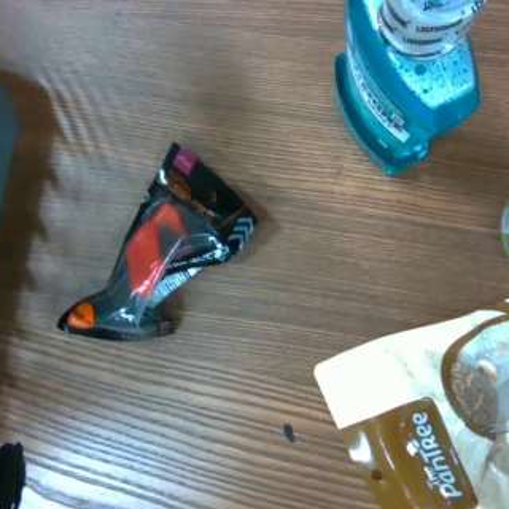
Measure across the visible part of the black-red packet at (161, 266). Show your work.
True size ≈ 12.2 cm
Endpoints: (114, 339), (220, 178)
Apparent size = sqrt((220 - 114)^2 + (339 - 178)^2) = 193 px
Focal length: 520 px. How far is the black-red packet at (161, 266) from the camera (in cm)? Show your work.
Depth = focal length * true size / apparent size = 520 * 12.2 / 193 = 32.9 cm
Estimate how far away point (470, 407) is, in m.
0.334
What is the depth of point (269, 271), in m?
0.342
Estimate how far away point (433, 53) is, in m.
0.178
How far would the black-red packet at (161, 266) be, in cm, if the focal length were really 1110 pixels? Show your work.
Depth = focal length * true size / apparent size = 1110 * 12.2 / 193 = 70.2 cm
